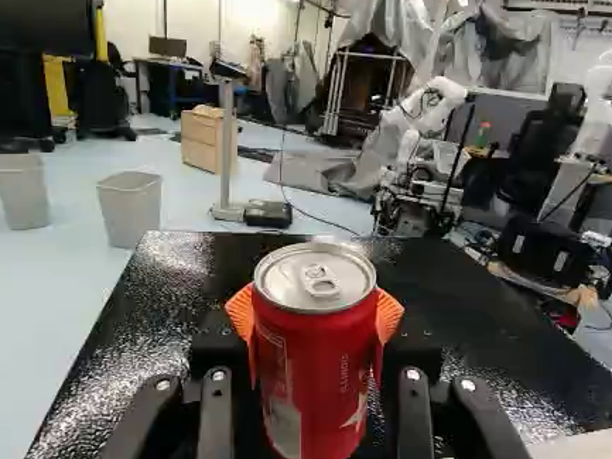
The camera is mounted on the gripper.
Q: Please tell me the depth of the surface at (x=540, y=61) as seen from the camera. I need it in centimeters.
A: 332.5 cm.
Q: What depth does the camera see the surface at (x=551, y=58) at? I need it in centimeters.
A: 331.4 cm, roughly.
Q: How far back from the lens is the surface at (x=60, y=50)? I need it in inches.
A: The camera is 115.4 in from the surface at (x=60, y=50).
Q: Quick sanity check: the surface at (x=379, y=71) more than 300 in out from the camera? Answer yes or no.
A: no
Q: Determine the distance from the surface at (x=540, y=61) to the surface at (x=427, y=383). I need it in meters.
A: Approximately 4.330 m.
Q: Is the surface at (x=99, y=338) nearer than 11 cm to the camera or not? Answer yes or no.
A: no
